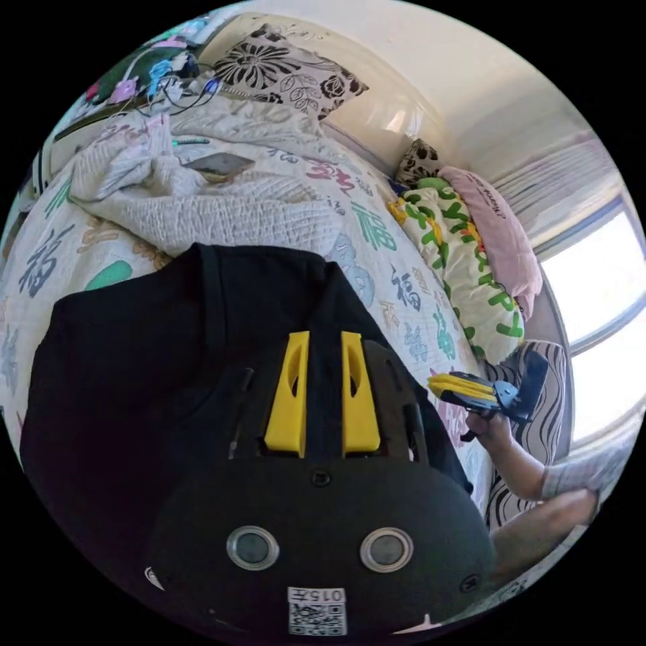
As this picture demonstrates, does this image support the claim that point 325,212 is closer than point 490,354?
Yes

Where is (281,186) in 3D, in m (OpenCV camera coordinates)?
(-0.061, -0.200, 0.217)

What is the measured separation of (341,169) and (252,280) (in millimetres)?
602

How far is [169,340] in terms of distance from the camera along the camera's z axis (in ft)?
0.446

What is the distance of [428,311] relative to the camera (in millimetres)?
462

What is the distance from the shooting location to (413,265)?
1.695 ft

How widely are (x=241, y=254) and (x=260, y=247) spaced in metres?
0.024

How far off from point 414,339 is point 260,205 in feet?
1.187

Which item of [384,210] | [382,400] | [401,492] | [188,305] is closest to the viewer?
[401,492]

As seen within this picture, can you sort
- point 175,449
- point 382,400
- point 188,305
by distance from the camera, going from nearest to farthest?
point 382,400
point 175,449
point 188,305

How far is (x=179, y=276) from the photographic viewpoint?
152 mm

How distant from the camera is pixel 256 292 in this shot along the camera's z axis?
0.195 meters

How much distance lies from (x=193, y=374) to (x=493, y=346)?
3.093 ft

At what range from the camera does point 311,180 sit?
0.377 metres

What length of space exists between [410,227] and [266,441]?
754mm

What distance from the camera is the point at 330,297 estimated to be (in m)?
0.237

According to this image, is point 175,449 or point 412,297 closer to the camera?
point 175,449

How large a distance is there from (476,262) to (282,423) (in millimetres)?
923

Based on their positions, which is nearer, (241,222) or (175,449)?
(175,449)

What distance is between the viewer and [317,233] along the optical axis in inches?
9.50

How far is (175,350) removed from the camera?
5.42 inches

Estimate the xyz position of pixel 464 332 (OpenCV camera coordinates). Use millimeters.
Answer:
(582, 14, 661)

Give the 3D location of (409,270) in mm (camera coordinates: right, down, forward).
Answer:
(235, -163, 481)
